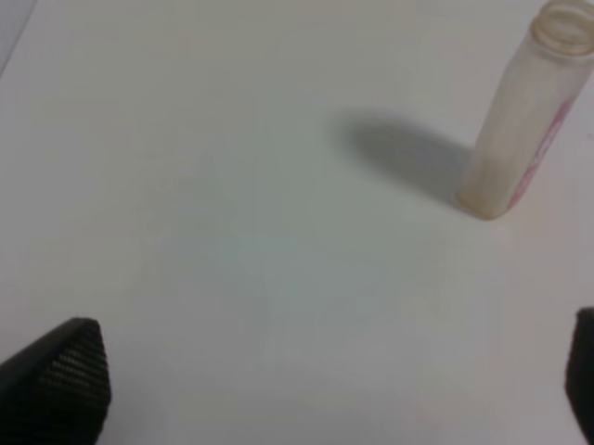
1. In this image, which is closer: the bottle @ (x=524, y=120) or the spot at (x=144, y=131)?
the bottle @ (x=524, y=120)
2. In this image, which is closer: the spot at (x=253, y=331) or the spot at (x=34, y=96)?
the spot at (x=253, y=331)
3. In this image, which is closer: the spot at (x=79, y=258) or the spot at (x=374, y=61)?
the spot at (x=79, y=258)
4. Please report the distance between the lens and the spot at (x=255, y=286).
roughly 389 mm
